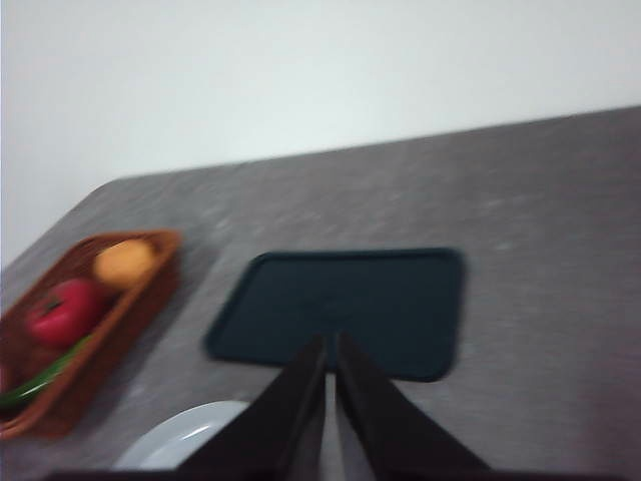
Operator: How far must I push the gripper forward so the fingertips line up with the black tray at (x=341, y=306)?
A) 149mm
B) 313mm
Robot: B
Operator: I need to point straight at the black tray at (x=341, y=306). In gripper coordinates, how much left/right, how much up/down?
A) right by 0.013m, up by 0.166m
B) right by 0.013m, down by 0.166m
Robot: B
